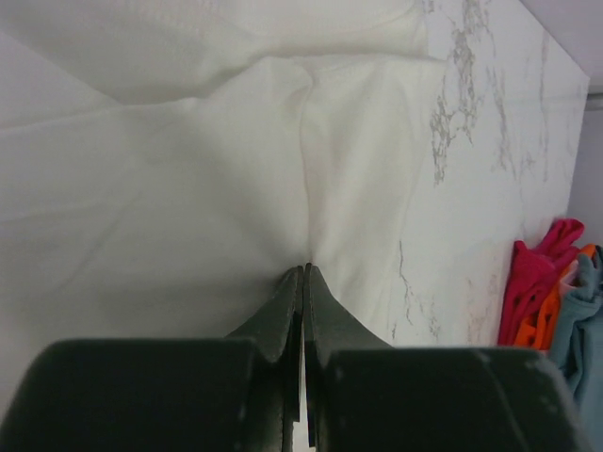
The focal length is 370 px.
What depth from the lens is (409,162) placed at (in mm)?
193

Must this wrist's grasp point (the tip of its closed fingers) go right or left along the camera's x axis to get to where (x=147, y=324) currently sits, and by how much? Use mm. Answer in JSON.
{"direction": "left", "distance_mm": 48}

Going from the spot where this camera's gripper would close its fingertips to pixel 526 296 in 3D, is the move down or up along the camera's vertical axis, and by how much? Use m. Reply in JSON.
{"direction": "down", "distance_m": 0.045}

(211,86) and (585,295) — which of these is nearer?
(211,86)

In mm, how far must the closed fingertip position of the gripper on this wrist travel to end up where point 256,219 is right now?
32

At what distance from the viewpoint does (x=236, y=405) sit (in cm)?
3.1

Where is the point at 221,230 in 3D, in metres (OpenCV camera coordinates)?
(-0.029, 0.001, 0.125)

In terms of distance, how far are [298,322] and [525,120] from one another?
31.4 centimetres

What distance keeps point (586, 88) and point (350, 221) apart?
1.493ft

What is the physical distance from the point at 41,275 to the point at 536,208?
42.1cm

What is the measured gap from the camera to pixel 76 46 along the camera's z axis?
89mm

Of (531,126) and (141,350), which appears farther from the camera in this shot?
(531,126)

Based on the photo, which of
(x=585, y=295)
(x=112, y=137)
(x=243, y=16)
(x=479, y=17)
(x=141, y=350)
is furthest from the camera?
(x=585, y=295)

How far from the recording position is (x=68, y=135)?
0.091 m

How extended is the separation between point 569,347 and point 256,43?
1.158 ft

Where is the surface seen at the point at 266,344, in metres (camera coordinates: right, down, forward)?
(-0.008, 0.023, 0.073)

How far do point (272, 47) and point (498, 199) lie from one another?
0.803 feet

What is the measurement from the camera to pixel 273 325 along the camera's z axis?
0.085m

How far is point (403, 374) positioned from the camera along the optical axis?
0.103 feet

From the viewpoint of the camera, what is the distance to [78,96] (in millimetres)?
91

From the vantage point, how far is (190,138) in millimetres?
111

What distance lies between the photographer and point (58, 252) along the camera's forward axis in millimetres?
94

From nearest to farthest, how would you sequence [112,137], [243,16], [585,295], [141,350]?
[141,350] → [112,137] → [243,16] → [585,295]

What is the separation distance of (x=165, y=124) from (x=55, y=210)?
37mm

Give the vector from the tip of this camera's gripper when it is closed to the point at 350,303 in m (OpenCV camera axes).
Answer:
(0.023, 0.018, 0.026)

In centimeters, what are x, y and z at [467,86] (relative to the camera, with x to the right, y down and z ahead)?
(10.2, -9.0, 23.2)

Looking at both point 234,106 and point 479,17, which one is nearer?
point 234,106
